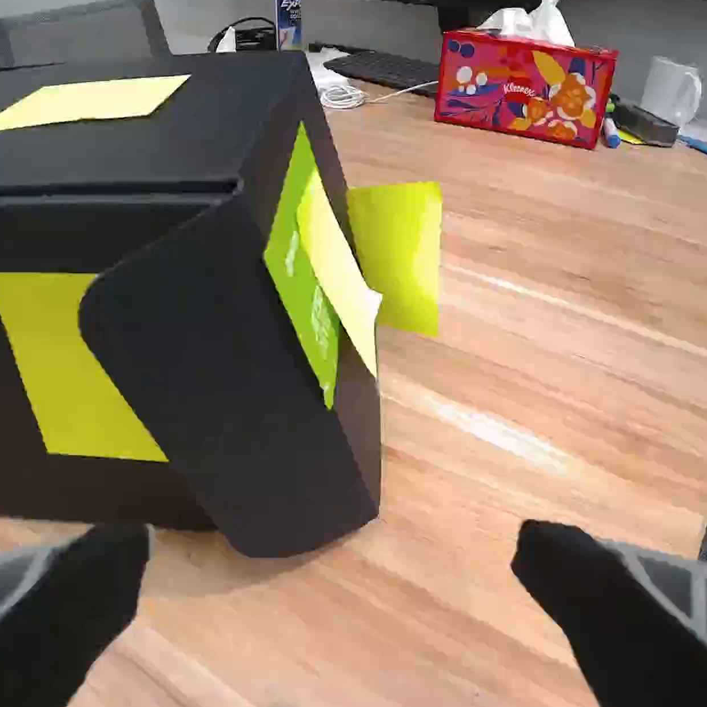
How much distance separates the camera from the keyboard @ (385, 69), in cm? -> around 98.5 cm
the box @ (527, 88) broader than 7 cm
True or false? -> true
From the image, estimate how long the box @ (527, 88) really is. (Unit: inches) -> around 8.8 in
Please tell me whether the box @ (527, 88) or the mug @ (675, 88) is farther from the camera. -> the mug
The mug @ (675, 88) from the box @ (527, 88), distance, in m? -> around 0.327 m
